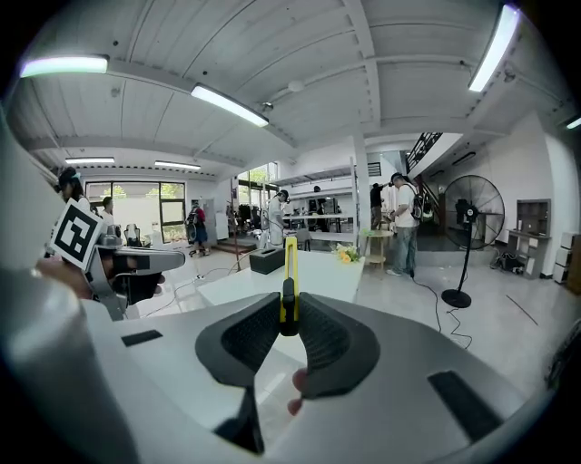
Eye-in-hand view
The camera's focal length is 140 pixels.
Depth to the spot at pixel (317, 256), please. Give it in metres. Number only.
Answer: 1.0
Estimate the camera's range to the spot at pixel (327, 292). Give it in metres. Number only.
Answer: 0.5
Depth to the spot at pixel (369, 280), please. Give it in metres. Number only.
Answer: 1.9
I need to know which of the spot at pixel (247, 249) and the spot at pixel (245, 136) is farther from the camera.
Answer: spot at pixel (247, 249)
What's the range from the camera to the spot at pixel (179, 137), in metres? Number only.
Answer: 2.1
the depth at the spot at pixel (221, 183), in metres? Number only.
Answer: 5.3
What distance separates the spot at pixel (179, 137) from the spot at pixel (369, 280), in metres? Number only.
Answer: 4.5
